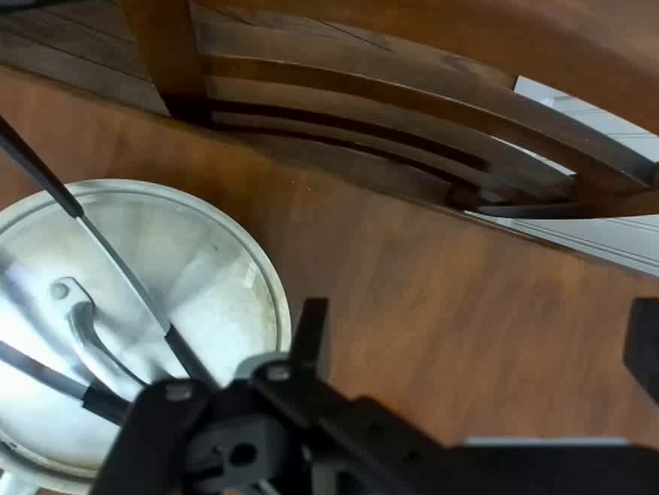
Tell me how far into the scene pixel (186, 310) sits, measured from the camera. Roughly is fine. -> 0.34 m
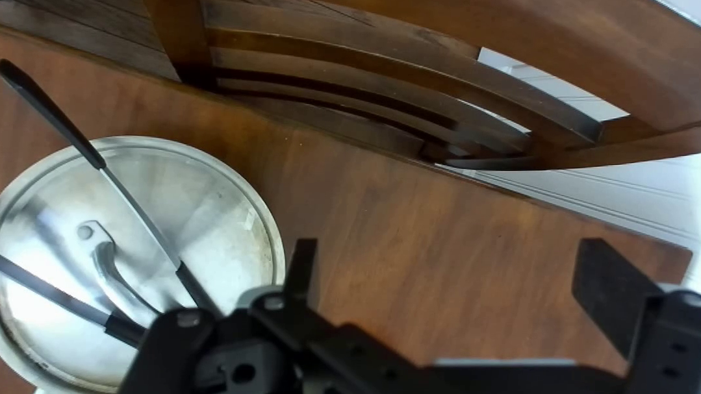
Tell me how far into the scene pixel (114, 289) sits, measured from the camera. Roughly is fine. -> 0.28 m
